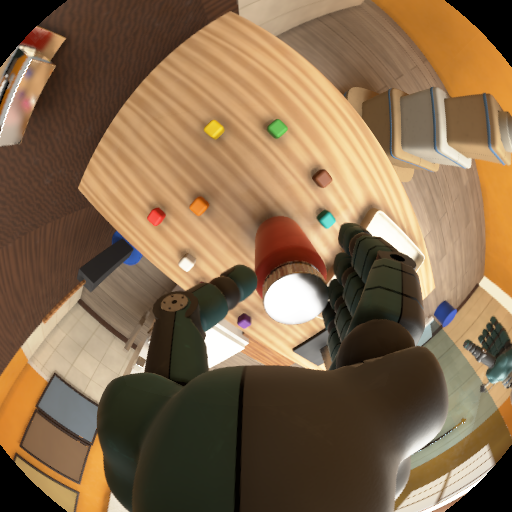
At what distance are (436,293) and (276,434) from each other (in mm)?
2593

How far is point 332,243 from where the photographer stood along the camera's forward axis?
1.158 ft

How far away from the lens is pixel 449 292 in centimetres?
151.3

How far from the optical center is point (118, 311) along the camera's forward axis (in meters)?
1.467

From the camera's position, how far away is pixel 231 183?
304 millimetres

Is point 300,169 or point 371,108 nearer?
point 300,169

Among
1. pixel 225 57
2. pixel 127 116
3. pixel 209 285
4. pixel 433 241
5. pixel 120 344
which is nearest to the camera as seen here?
pixel 209 285

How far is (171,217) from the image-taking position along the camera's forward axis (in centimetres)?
32.5

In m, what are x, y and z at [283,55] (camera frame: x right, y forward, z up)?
(0.048, 0.199, 0.349)

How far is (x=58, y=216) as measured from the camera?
39.4 cm

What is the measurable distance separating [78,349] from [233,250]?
2002 mm

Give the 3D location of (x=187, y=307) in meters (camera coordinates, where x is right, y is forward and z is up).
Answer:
(-0.042, 0.110, -0.032)

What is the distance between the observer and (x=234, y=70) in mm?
214

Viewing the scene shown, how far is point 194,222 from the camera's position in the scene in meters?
0.331

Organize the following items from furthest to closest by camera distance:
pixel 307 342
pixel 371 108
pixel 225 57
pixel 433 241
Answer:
pixel 433 241 > pixel 371 108 > pixel 307 342 > pixel 225 57

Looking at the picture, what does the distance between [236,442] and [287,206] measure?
1.083 feet

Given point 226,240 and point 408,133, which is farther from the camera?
point 408,133

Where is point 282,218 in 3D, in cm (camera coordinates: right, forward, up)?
(4.3, 30.6, 6.1)

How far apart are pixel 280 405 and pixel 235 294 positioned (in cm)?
12.1

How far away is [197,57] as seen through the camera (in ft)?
0.641

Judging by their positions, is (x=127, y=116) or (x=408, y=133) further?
(x=408, y=133)

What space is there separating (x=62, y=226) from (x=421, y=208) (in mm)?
2172

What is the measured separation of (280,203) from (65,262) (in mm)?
1026
